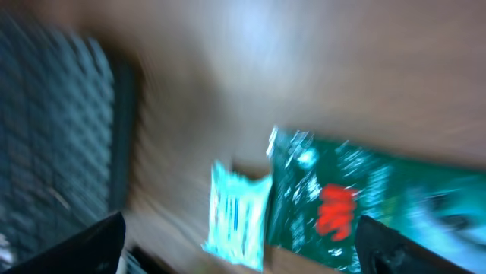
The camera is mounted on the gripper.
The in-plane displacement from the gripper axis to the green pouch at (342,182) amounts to 96 mm right and 66 mm down.
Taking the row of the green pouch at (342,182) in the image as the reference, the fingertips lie below it.
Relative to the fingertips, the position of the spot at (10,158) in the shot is higher.
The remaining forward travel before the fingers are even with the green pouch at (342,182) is 124 mm.
